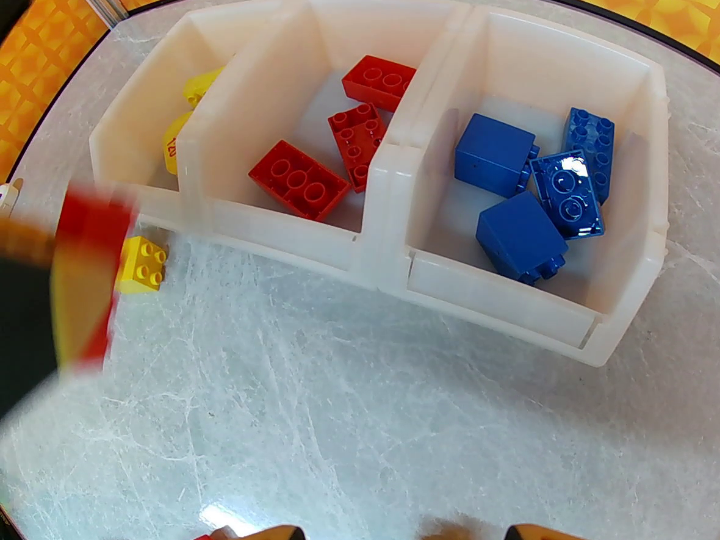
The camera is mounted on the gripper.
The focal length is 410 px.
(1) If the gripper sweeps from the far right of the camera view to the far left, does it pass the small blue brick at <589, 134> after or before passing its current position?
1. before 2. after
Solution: 1
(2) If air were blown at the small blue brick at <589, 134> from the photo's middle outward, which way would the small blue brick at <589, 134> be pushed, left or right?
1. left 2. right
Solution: 2
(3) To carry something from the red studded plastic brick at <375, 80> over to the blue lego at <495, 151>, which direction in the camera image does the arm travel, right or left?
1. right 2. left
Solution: 1
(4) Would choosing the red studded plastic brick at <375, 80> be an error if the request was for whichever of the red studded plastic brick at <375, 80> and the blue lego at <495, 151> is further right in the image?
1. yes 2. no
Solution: 1
